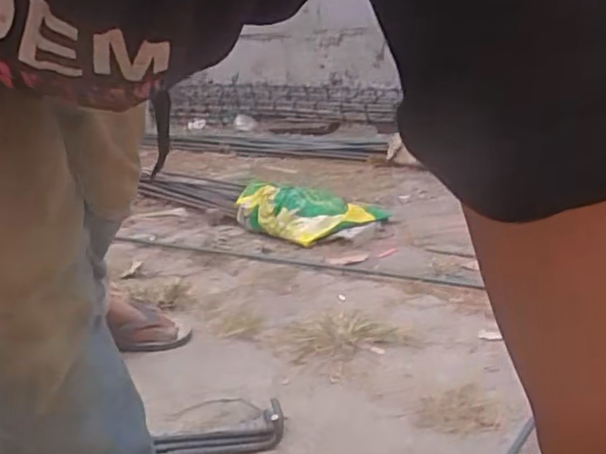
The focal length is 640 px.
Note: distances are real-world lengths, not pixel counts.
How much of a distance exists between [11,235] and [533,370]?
27.2cm

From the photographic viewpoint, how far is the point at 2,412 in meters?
0.405

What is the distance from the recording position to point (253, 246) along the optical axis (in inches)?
63.65

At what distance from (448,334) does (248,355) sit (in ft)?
1.126

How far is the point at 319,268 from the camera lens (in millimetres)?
1441

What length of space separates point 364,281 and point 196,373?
419 mm

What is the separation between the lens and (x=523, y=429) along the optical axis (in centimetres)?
80.9

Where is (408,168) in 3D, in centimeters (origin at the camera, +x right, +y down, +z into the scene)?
(34.7, -19.2, 211.7)

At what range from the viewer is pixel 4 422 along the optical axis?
40.9 cm

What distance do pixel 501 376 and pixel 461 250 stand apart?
0.574 m

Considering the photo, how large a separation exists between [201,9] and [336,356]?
686 millimetres

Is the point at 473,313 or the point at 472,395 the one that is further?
the point at 473,313

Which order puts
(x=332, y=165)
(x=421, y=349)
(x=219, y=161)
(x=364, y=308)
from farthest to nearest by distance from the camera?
1. (x=219, y=161)
2. (x=332, y=165)
3. (x=364, y=308)
4. (x=421, y=349)

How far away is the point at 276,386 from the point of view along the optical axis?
1006 millimetres

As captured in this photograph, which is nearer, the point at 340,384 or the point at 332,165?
the point at 340,384

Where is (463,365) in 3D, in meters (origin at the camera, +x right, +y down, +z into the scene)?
(0.249, 0.215, 1.002)

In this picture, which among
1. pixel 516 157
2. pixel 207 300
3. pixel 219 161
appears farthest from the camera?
pixel 219 161

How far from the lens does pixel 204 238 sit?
67.06 inches

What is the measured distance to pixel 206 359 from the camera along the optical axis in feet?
3.665

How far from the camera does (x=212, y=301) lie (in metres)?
1.328

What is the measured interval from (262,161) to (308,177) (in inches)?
12.45

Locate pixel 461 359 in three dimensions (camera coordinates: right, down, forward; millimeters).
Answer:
(251, 210, 1027)
